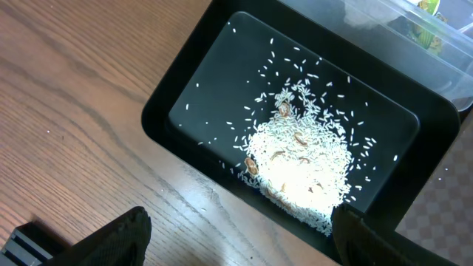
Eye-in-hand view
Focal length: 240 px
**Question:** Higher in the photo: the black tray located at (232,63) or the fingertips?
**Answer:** the black tray located at (232,63)

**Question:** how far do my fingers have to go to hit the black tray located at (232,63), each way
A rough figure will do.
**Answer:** 7 mm to the left; 23 mm up; 217 mm forward

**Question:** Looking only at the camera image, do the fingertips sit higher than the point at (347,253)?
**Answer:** yes

